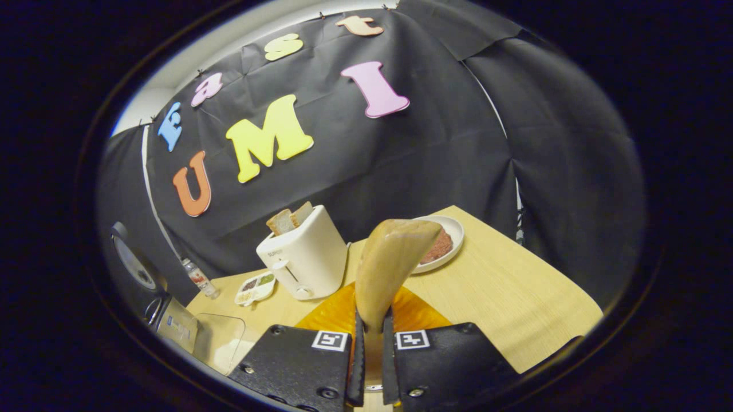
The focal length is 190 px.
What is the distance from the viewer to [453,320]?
17.9 cm

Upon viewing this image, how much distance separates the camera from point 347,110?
546 mm

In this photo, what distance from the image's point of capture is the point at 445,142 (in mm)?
568

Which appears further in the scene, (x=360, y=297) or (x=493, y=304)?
(x=493, y=304)

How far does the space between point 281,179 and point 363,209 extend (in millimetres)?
325

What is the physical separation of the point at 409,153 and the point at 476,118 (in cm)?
32.8

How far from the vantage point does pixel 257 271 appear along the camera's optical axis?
568mm

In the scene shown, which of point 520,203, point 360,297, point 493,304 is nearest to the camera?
point 360,297

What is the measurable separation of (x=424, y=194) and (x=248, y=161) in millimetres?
691

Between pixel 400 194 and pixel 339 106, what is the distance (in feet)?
1.390

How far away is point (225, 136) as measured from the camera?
0.545m

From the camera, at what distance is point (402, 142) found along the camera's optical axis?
0.573 meters

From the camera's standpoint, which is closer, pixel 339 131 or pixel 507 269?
pixel 507 269

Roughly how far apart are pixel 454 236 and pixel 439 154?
37.9 cm

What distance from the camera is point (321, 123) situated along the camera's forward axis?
56.4cm

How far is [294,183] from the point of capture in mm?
607

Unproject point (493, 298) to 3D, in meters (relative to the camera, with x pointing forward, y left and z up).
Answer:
(0.181, -0.174, -0.139)

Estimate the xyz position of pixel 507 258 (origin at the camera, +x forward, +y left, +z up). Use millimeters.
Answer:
(236, -237, -93)

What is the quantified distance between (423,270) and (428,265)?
15 millimetres

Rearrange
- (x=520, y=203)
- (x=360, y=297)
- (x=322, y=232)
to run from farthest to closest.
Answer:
(x=520, y=203) → (x=322, y=232) → (x=360, y=297)

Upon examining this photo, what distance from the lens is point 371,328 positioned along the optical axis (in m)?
0.086

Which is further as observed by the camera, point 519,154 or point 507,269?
point 519,154

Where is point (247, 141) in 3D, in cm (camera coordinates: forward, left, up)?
(57.0, 49.3, 31.6)
